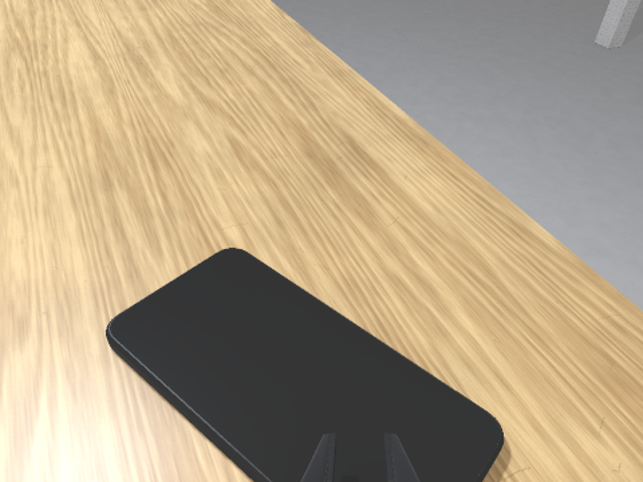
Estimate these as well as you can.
Seen from the camera, the phone seen at (295, 379) lies at a depth of 7.7 inches.
Of the point at (511, 245) and the point at (326, 54), the one farther from the camera is the point at (326, 54).
The 3D distance between the point at (190, 55) and the phone seen at (295, 379) comes to 13.4 inches.
